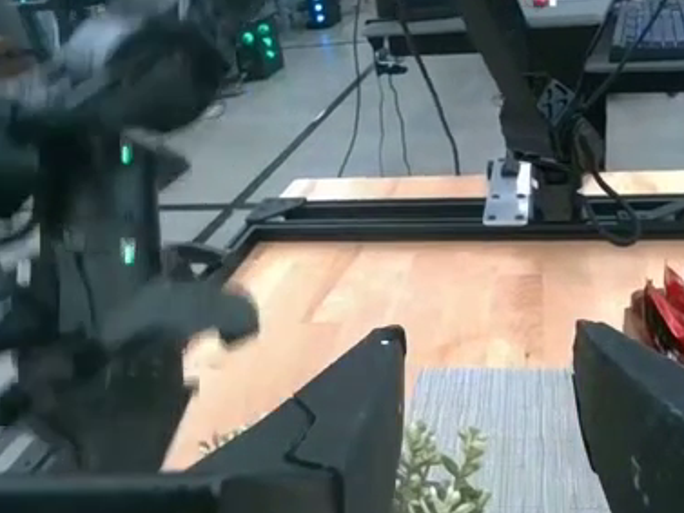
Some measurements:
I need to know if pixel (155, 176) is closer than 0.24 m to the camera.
no
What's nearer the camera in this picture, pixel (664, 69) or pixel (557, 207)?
pixel (557, 207)
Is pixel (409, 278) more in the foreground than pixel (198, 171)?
yes
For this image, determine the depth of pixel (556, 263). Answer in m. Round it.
0.59 m
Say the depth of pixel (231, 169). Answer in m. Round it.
3.38 m
